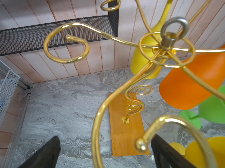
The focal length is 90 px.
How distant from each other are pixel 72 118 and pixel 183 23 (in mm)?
403

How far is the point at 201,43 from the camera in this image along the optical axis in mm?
517

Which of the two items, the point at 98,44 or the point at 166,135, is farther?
the point at 98,44

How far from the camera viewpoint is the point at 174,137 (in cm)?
34.4

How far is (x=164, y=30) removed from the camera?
0.096 meters

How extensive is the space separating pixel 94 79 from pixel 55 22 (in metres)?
0.258

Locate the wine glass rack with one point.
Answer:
(167,43)

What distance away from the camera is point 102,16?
0.307 metres

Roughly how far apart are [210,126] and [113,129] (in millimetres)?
346

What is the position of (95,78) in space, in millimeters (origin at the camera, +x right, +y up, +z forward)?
(-85, 26, 470)

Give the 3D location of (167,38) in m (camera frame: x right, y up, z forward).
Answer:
(0.053, 0.041, 0.096)

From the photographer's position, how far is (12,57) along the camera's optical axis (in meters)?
0.350

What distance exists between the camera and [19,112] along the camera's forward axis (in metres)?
0.382

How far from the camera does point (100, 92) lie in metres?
0.430

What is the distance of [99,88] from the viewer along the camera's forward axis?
44.2 cm

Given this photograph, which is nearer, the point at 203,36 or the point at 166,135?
the point at 166,135

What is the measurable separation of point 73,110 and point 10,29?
0.316 metres

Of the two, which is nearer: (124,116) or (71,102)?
(124,116)
